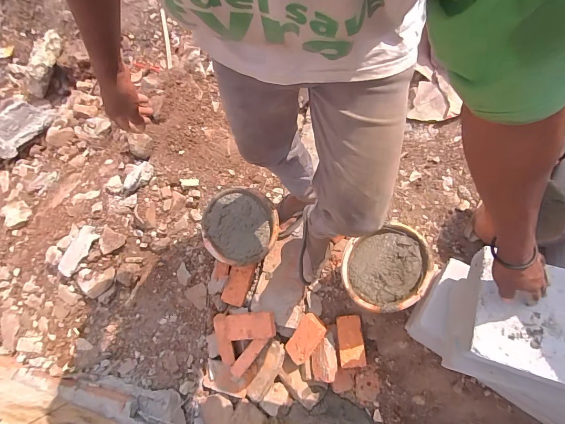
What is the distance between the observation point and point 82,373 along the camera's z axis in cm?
101.1

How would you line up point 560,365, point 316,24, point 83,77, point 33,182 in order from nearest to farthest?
point 316,24 < point 560,365 < point 33,182 < point 83,77

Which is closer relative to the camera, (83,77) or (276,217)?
(276,217)

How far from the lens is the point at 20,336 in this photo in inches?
41.24

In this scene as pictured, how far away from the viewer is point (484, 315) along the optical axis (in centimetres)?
56.9

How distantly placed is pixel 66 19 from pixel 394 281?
5.799 feet

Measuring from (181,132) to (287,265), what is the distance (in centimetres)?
60.4

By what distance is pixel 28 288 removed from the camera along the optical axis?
1.065 metres

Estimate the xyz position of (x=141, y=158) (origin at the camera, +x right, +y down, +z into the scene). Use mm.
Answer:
(-477, -181, 1108)

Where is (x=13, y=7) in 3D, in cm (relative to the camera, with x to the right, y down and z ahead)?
(-123.5, -94.2, 151.6)

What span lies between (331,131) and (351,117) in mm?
40

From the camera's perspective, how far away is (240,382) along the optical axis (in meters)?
1.053

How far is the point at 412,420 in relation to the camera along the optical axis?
37.67 inches

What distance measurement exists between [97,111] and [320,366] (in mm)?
1232

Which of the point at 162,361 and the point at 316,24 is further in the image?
the point at 162,361

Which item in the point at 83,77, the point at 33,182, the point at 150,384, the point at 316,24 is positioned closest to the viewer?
the point at 316,24

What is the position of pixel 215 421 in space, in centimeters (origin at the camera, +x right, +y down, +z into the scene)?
(-21.5, 67.3, 104.8)

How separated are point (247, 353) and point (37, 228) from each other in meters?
0.806

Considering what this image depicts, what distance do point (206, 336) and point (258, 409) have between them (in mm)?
290

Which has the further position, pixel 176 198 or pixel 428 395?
pixel 176 198

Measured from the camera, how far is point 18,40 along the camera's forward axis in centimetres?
151.2

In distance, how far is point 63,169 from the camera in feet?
3.874

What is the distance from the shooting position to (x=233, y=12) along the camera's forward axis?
0.322 meters
